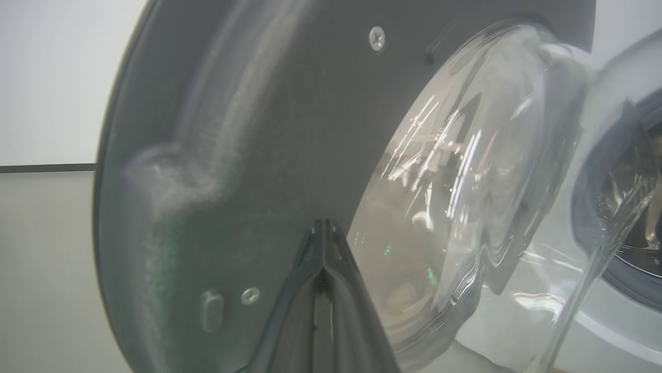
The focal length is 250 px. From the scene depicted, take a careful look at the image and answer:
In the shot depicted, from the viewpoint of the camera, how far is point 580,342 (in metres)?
0.424

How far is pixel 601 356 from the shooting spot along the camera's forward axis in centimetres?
40.5

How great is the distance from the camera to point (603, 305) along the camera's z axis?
0.383 metres

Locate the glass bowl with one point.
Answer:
[454,182]
